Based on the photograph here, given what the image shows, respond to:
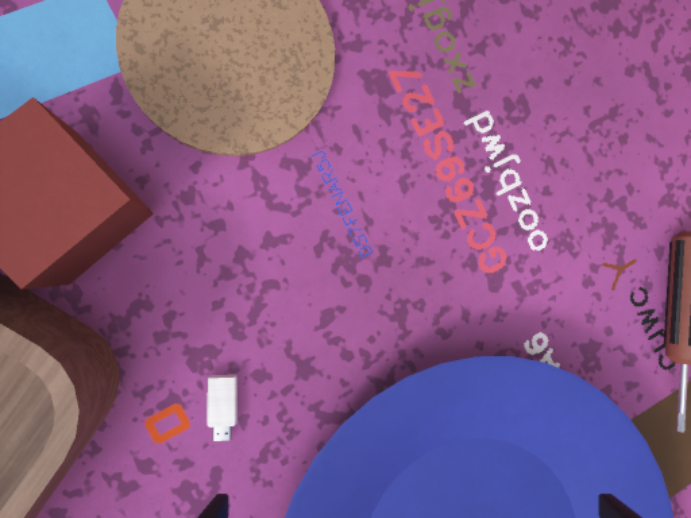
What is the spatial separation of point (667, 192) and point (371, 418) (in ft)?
0.67

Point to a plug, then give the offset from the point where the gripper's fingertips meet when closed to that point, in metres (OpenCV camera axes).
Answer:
(222, 405), offset (-0.067, 0.019, 0.127)

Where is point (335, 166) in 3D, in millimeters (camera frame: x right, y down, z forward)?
(-5, -44, 239)

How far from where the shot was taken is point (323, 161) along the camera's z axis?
0.781ft

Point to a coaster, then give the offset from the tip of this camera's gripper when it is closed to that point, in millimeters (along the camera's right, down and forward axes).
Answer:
[227, 69], offset (-66, -132, 133)

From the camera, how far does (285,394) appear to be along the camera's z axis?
0.23 m

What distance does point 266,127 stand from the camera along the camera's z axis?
0.23 metres

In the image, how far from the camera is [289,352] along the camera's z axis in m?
0.23

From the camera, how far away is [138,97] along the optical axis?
0.716 ft

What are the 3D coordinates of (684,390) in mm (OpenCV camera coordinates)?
(178, 69, 262)

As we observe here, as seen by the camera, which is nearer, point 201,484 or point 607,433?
point 201,484

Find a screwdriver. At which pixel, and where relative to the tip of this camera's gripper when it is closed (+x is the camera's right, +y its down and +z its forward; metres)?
[679, 314], offset (0.162, -0.017, 0.167)

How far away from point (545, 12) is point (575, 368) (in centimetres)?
18.8

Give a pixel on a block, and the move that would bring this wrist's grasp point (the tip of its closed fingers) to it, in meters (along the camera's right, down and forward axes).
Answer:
(57, 200), offset (-0.112, -0.066, 0.079)

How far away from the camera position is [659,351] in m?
0.27

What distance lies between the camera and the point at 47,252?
6.74 inches

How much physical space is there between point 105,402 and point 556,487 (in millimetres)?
219

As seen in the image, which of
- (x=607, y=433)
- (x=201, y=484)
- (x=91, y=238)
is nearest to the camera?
(x=91, y=238)

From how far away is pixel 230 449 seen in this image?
8.95 inches

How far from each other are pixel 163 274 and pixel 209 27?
11.3 centimetres

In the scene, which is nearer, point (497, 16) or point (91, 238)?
point (91, 238)
